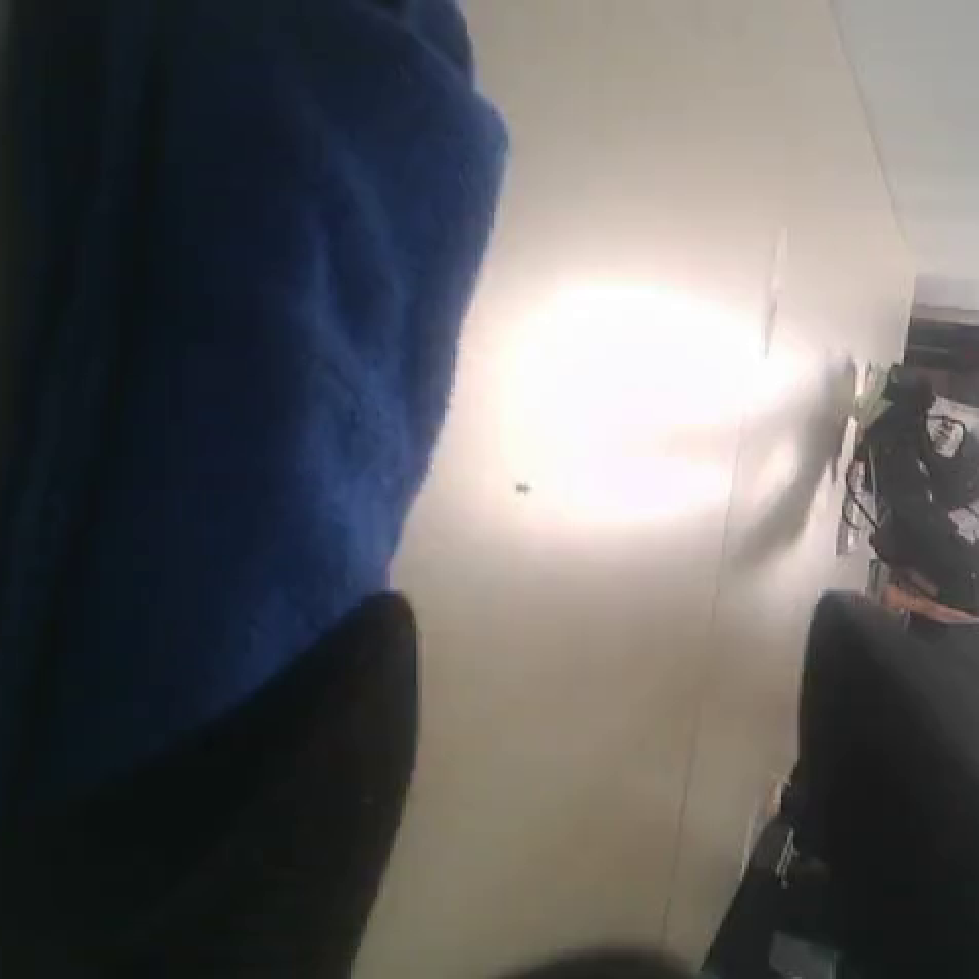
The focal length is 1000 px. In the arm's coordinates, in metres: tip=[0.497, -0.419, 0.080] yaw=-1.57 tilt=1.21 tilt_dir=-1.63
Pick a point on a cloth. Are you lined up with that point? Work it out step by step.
Cloth: at (194, 347)
Going straight down, the gripper lands at: (170, 600)
Offset right in the picture ≈ 0.015 m
Offset up in the picture ≈ 0.032 m
Picture right, in the arm's axes = (cos(yaw), sin(yaw)) = (cos(-1.57), sin(-1.57)) = (0.001, -1.000)
Picture up, in the arm's axes = (-sin(yaw), cos(yaw)) = (1.000, 0.001)
Move = offset right * picture right + offset up * picture up = 0.015 * (0.001, -1.000) + 0.032 * (1.000, 0.001) = (0.032, -0.015) m
Target = tip + move = (0.497, -0.419) + (0.032, -0.015) = (0.529, -0.434) m
Length of the move = sqrt(0.032^2 + (-0.015)^2) = 0.035 m
Lined up (within 0.02 m)? 0.035 >= 0.02, so no
